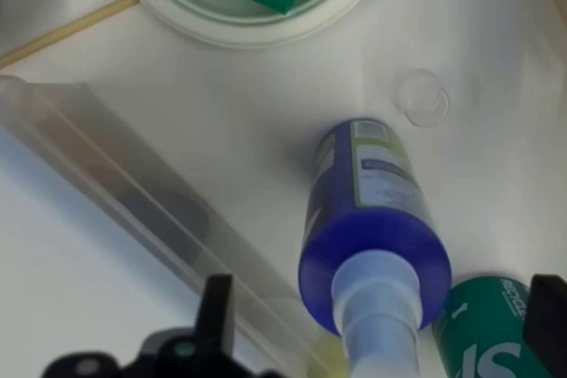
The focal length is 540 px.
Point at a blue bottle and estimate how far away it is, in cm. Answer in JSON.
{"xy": [376, 262], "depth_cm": 16.5}
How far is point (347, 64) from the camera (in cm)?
29.1
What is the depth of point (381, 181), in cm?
20.2
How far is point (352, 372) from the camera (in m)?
0.138
